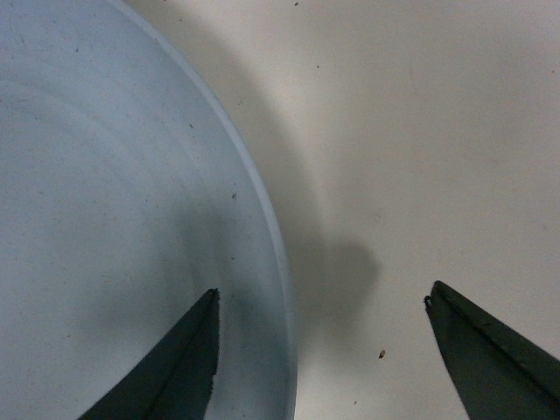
Q: Give the depth of point (360, 360) relative to the camera. [centimetres] Roughly is fine.
A: 12 cm
Q: I want to know how far point (10, 80) is from the camera. [centimetres] Roughly is fine.
A: 11 cm
Q: For point (374, 364) and point (516, 369), whose distance to the camera is larger?
A: point (374, 364)
Q: What distance is point (444, 317) from the camera at? [centimetres] Roughly is fine.
A: 9 cm
Q: How far away does point (511, 101) sit from the point where this was shot? [centimetres] Roughly is fine.
A: 12 cm
Q: Find the distance between point (444, 317) and point (360, 360). [centimetres] Roughly is fine.
A: 4 cm
Q: Using depth, how far is point (511, 101) from point (462, 101)? [centimetres] Roughly is fine.
A: 2 cm
Q: Would you say point (462, 101) sits under 30 cm away from the camera?
A: yes
